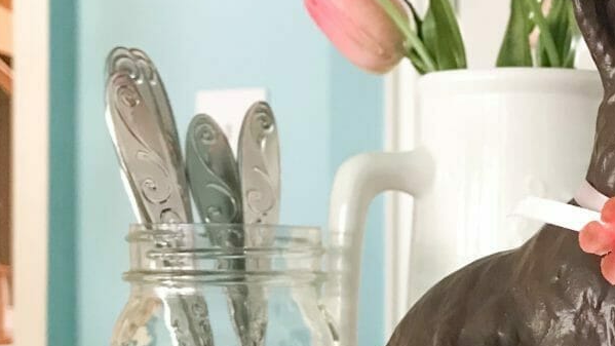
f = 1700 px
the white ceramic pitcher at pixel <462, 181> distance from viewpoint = 82.7 cm
